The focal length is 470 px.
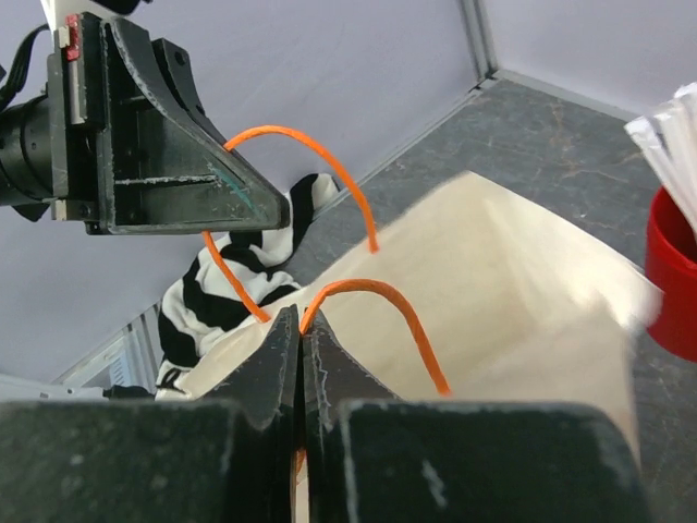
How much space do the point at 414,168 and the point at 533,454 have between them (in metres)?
0.760

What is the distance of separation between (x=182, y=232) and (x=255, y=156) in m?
0.575

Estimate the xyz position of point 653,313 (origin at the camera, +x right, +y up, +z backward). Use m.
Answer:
(0.277, -0.047, -0.452)

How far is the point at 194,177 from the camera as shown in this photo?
0.210 m

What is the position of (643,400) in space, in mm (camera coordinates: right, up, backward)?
(268, -127, -452)

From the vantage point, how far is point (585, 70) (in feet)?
2.283

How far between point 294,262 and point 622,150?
473 millimetres

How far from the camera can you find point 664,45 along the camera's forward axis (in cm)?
57.6

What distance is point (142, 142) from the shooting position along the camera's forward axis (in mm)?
220

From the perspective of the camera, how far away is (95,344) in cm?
80.9

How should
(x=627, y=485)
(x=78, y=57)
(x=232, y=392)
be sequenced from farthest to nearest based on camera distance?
(x=78, y=57) > (x=232, y=392) > (x=627, y=485)

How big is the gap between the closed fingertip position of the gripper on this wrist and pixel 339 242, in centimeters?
58.9

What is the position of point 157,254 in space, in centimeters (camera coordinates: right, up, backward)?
(-32.4, 1.2, -77.2)

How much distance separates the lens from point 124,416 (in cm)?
3.2

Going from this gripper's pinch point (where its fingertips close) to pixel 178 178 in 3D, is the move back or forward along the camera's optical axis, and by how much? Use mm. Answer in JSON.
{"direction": "forward", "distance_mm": 62}

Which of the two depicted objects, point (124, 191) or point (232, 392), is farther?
point (124, 191)

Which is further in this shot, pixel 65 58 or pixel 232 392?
pixel 65 58

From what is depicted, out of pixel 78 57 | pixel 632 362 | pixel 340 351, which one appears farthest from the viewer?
pixel 632 362

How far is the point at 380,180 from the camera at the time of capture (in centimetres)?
78.5

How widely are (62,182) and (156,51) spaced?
0.265ft

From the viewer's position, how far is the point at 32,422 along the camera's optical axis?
31 millimetres

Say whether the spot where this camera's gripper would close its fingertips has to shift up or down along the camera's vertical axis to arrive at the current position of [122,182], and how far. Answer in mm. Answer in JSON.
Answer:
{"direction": "up", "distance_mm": 54}

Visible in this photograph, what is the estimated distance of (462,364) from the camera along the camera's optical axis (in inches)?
12.73

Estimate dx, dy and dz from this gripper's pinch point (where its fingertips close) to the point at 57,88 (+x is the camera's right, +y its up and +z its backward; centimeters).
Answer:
(-11.8, 9.6, -5.4)

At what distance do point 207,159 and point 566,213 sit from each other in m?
0.519

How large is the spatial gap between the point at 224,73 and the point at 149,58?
0.490 metres
